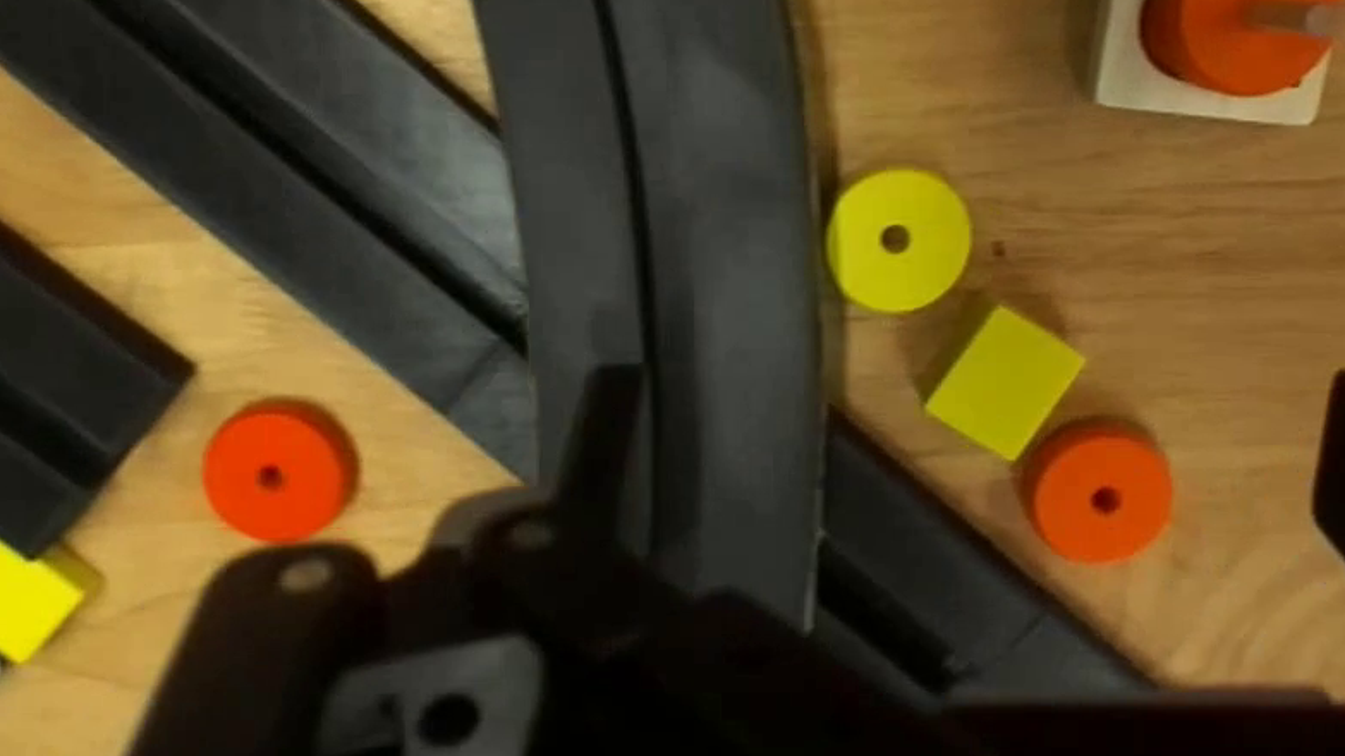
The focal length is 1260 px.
Which would the camera see as farther away: the curved black track at [663, 48] or the yellow cube?
The yellow cube
Ignore everything else; how wide is the yellow cube?
1 inch
What's the distance to the straight black track at [284, 119] from the camera position?
12 inches
